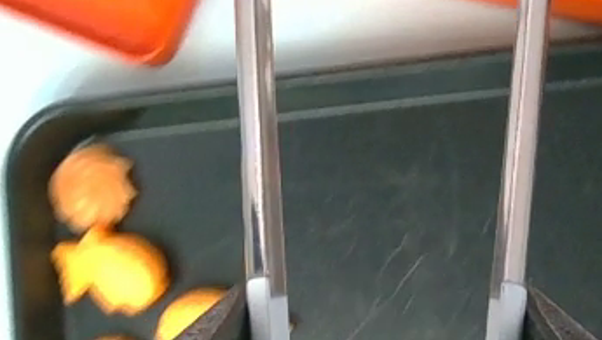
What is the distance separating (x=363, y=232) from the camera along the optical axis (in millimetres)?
357

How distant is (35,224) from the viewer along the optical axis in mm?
393

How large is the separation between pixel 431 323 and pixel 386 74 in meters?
0.117

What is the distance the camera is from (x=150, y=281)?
0.367 m

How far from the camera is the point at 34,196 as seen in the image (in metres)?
0.394

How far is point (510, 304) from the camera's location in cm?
12.6

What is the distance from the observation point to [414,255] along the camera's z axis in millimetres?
349

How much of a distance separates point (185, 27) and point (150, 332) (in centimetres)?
15.3

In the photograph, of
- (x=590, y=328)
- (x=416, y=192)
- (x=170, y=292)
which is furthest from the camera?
(x=170, y=292)

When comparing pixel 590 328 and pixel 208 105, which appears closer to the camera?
pixel 590 328

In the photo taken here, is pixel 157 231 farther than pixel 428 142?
Yes

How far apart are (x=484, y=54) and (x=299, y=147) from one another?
0.099 m

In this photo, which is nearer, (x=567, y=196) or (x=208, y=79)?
(x=567, y=196)

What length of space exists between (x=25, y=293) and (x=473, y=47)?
24.8cm

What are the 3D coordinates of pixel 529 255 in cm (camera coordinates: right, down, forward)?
(10.5, 3.9, 33.3)

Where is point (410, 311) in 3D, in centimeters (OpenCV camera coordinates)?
(5.2, 6.6, 34.6)

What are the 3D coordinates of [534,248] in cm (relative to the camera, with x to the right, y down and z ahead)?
(10.7, 3.6, 33.3)

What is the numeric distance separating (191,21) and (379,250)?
0.490ft

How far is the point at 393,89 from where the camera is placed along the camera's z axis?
1.154ft

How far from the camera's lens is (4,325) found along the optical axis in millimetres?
406

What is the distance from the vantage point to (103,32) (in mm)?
403

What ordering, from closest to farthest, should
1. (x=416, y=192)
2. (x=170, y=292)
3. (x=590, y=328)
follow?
(x=590, y=328) < (x=416, y=192) < (x=170, y=292)

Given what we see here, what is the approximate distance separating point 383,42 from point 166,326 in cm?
17.1
